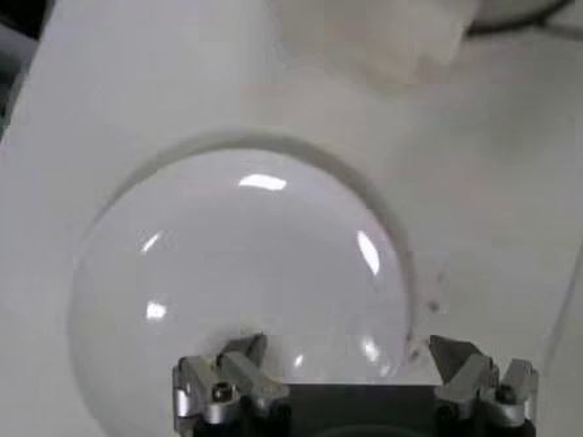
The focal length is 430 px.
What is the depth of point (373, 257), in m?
0.428
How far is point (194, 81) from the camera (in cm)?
41.4
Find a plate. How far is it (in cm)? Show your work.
Location: (241, 247)
Edges: (74, 368), (380, 222)
Apparent size = √((380 - 74)² + (368 - 222)²) = 339 px
Real size ≈ 31.0 cm
Distance from the camera = focal length · real size / apparent size = 430 · 31.0 / 339 = 39.3 cm
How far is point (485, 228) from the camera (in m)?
0.467
